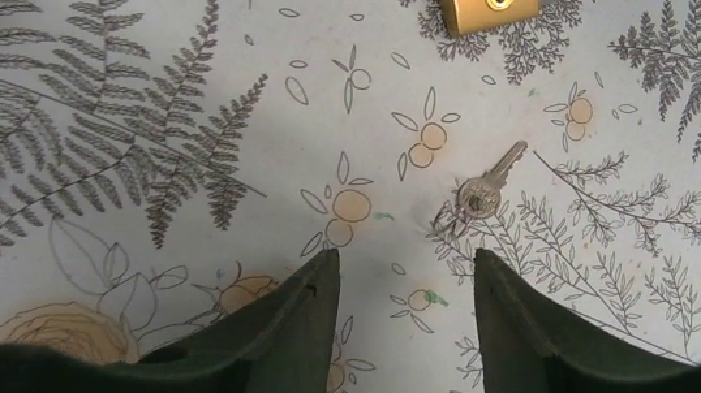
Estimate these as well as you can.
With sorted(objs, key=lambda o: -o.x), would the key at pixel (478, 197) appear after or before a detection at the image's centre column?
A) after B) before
B
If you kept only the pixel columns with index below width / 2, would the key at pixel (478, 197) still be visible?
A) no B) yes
A
